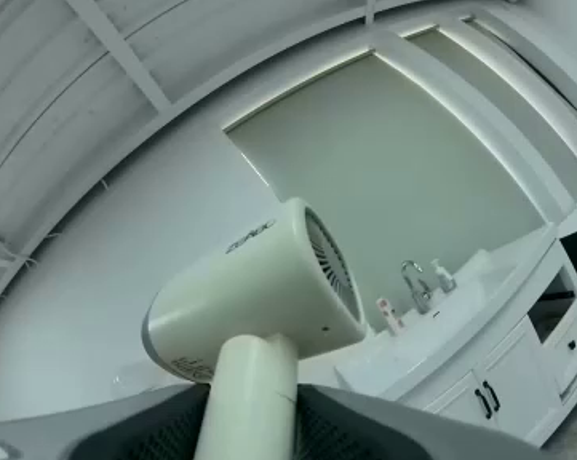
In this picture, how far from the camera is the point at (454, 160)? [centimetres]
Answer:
149.5 centimetres.
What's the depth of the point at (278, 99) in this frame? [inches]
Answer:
72.2 inches.
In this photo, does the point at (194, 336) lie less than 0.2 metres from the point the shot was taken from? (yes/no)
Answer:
Yes.
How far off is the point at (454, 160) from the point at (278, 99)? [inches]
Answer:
52.4 inches.
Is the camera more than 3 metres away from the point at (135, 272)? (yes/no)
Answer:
No.
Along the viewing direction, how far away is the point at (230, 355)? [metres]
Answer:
0.084 metres.
